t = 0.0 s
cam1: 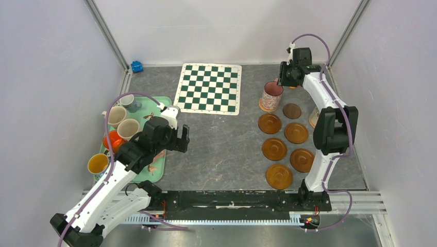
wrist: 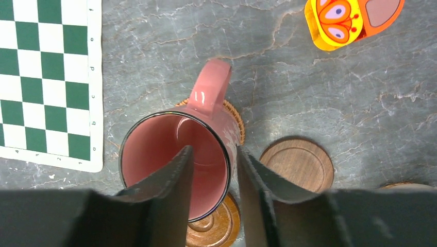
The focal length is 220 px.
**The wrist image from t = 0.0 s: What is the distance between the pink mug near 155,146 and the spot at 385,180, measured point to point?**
10.3 inches

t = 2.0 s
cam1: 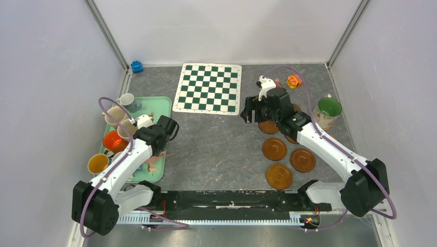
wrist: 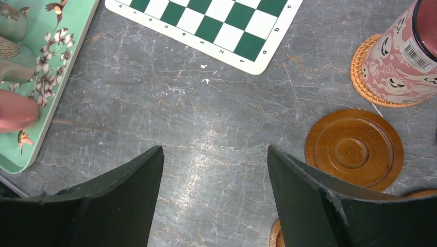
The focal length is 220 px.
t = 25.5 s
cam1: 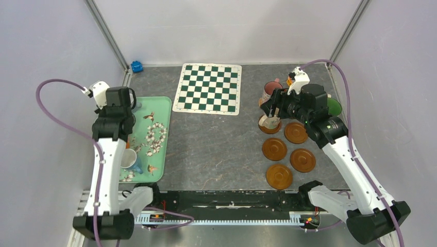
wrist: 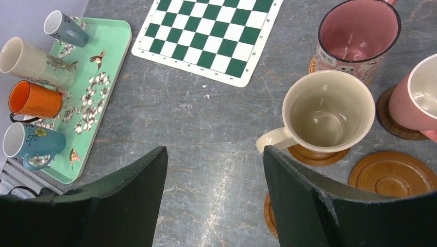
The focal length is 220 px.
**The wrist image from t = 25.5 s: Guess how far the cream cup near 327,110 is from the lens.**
13.9 inches

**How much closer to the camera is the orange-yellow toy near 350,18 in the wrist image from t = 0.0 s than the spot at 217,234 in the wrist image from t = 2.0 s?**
4.6 inches

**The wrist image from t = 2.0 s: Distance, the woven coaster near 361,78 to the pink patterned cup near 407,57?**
4.1 inches

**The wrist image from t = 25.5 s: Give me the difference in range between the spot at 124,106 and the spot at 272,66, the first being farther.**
4.7 inches

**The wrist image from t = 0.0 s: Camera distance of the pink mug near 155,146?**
7.6 inches

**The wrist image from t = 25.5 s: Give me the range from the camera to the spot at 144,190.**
4.0 inches

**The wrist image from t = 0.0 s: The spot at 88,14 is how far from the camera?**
11.1 inches

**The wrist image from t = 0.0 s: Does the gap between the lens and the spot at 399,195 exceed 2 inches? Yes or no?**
no

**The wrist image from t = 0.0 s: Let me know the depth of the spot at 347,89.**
9.7 inches

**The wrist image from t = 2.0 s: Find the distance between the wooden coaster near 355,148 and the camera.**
10.9 inches

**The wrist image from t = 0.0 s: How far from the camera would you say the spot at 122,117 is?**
11.8 inches

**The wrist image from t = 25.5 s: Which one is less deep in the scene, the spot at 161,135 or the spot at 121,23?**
the spot at 161,135

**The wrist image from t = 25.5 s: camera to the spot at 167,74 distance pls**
20.4 inches

